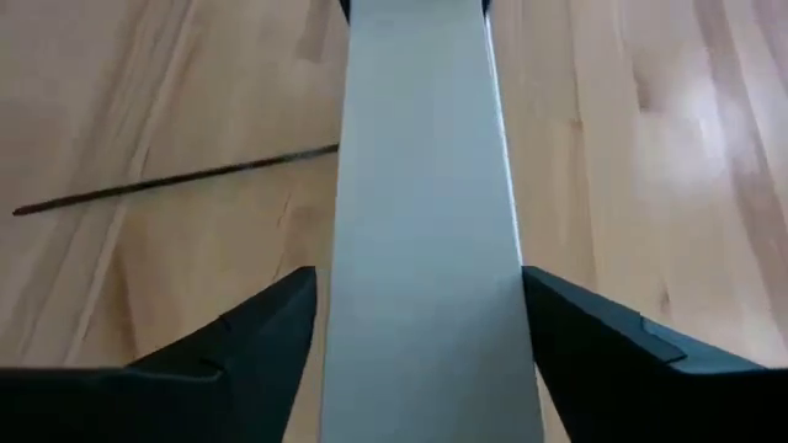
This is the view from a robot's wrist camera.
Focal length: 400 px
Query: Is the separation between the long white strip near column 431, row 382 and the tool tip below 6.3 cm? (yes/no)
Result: Yes.
